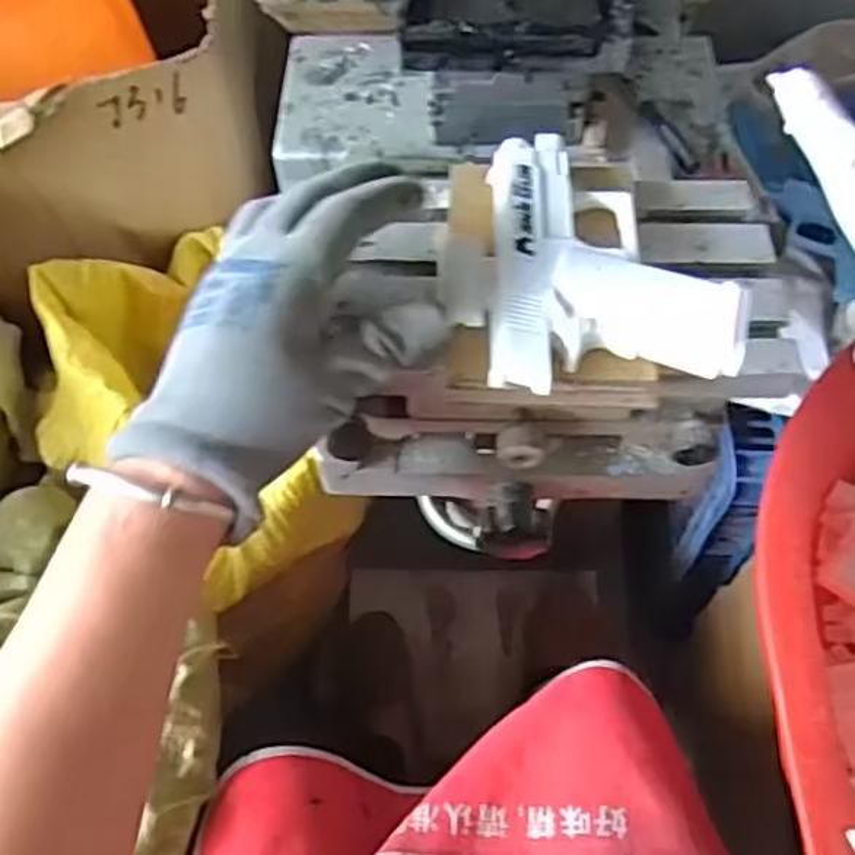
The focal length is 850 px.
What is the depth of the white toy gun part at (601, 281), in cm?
37.9
